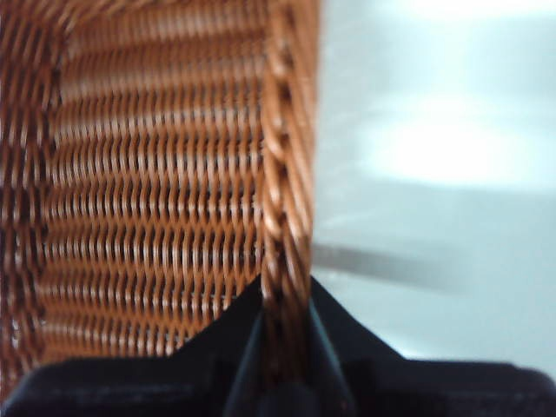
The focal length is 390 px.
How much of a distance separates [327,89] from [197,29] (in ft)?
0.238

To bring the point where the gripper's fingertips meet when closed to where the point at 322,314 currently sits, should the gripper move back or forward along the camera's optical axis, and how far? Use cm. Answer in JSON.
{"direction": "back", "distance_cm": 3.3}

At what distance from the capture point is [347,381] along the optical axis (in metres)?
0.075

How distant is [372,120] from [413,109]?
17mm

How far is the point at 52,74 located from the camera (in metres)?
0.222

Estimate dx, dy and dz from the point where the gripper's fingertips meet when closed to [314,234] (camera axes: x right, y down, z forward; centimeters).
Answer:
(1.3, -1.4, 4.4)

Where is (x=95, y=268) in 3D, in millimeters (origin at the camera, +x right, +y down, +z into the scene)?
(-101, 32, 209)

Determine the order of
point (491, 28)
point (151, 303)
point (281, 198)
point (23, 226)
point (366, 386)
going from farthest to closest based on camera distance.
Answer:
point (23, 226) > point (151, 303) > point (491, 28) > point (281, 198) > point (366, 386)

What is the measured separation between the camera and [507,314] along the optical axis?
15.2 centimetres

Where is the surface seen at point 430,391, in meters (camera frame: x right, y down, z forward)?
(0.020, 0.025, 0.054)

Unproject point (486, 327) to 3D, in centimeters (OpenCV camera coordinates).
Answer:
(7.9, 4.7, 15.4)

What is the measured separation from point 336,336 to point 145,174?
0.474 feet

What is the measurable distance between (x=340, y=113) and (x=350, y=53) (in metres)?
0.027

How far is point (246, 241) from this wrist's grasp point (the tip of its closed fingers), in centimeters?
5.1

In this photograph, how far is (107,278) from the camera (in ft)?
0.677

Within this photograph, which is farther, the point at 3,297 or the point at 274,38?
the point at 3,297

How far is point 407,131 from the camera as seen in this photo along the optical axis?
0.545ft

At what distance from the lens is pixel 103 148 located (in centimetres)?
20.9

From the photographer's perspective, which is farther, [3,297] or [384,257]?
[3,297]

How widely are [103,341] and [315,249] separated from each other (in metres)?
0.121

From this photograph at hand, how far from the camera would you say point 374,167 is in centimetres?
17.0

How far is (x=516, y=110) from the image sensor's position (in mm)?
153

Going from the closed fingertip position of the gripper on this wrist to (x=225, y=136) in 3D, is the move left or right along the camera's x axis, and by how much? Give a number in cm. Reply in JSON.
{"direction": "left", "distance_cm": 2.8}

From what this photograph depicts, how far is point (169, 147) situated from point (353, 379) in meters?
0.154

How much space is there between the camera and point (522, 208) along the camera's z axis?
0.151 metres

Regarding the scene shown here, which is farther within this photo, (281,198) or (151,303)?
(151,303)

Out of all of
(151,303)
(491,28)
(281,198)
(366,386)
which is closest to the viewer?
(366,386)
